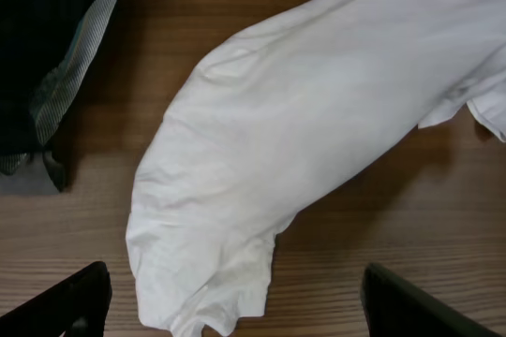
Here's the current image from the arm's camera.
Can you tell me which way the gripper should slide sideways to avoid the black garment at [6, 37]?
=> right
From the white fabric at [316, 103] to the black garment at [6, 37]: what is the 3D move in camera-relative left/right, up/down and forward/back?
=> left 25.4 cm, up 4.0 cm and back 5.3 cm
